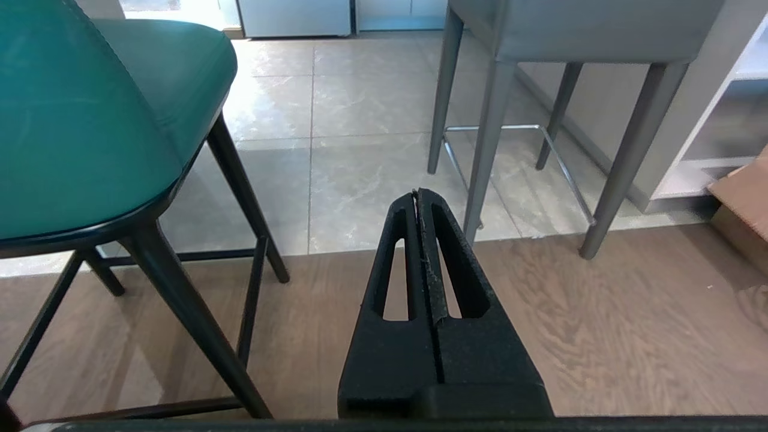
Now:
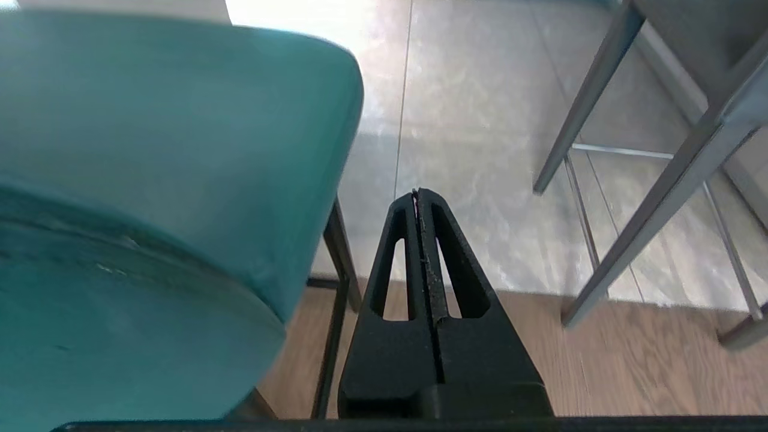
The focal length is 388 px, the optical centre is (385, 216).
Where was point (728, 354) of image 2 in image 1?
[587, 262]
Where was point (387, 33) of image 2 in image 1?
[293, 72]
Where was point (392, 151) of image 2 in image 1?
[305, 159]
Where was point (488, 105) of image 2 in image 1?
[386, 115]
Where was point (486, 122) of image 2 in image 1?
[385, 128]
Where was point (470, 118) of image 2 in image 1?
[371, 127]
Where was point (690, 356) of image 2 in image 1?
[560, 268]
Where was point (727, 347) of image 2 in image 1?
[585, 257]
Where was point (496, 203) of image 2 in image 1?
[398, 186]
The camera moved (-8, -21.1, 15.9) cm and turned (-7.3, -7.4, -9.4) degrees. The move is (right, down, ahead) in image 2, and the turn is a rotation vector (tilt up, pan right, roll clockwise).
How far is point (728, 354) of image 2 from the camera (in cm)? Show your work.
Same point in image 1: (587, 262)
Lens distortion: small
Corrected for the turn = (587, 262) rotated by (7.3, 7.4, 9.4) degrees = (645, 253)
Disparity in y = 253 - 354 = -101 px
Pixels from centre = 253 - 216 = 37 px
Depth = (focal length * move down - pixels from centre * move ahead) / disparity = (388 * (-21.1) - 37 * 15.9) / (-101) = (-8186.8 - 588.3) / (-101) = -8775.1 / (-101) = 86.9 cm
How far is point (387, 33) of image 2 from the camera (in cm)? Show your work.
Same point in image 1: (293, 72)
Lens distortion: small
Corrected for the turn = (293, 72) rotated by (7.3, 7.4, 9.4) degrees = (370, 6)
Disparity in y = 6 - 33 = -27 px
Pixels from centre = 6 - 216 = -210 px
Depth = (focal length * move down - pixels from centre * move ahead) / disparity = (388 * (-21.1) - (-210) * 15.9) / (-27) = (-8186.8 - (-3339)) / (-27) = -4847.8 / (-27) = 179.5 cm
